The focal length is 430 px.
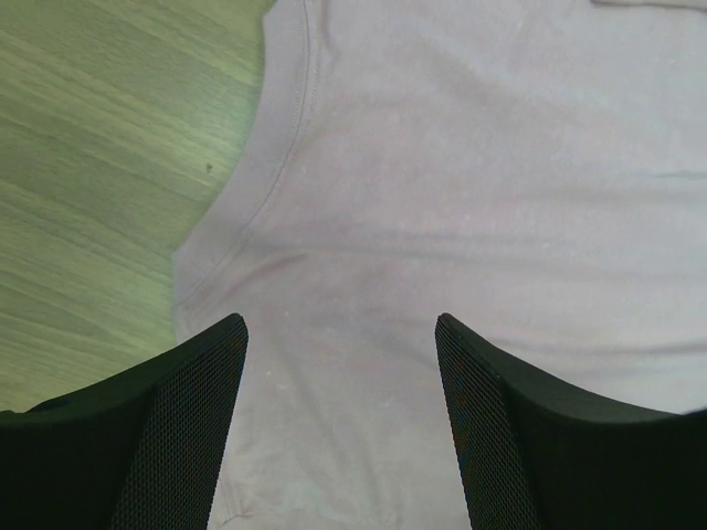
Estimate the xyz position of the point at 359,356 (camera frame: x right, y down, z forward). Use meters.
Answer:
(0.002, 0.050, 0.255)

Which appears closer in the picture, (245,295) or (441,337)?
(441,337)

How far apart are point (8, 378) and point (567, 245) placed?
1.065 feet

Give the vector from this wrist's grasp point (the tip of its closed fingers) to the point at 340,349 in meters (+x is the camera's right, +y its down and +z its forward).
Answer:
(-0.003, 0.029, 0.103)

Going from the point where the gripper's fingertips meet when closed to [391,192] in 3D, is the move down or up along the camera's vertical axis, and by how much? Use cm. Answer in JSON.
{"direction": "up", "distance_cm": 6.0}

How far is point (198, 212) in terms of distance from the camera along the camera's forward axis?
22.9 centimetres

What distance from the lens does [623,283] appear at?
0.889 ft

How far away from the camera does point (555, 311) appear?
0.267 m

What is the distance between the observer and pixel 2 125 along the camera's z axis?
21.0 centimetres

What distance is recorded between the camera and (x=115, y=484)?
6.9 centimetres

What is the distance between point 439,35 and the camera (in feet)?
0.756

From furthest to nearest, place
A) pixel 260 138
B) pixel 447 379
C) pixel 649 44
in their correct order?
pixel 649 44, pixel 260 138, pixel 447 379

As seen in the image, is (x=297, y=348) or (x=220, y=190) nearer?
(x=220, y=190)

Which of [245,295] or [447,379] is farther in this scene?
[245,295]

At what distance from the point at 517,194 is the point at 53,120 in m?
0.249

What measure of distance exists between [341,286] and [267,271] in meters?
0.042

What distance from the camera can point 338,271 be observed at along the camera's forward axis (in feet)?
0.801

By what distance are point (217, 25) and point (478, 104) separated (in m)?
0.144

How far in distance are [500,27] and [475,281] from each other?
14.1cm

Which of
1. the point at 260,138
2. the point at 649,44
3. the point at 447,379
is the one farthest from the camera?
the point at 649,44

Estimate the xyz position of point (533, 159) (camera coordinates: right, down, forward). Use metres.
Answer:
(0.102, -0.065, 0.249)

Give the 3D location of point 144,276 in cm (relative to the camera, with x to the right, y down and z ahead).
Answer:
(-11.4, 0.3, 23.0)

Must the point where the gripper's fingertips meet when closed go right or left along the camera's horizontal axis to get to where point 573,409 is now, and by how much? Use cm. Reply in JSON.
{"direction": "right", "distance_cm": 4.0}

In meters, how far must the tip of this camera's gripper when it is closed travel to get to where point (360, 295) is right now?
0.099

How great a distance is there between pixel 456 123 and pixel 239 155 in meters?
0.120

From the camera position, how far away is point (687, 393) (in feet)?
0.959

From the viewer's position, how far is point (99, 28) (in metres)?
0.208
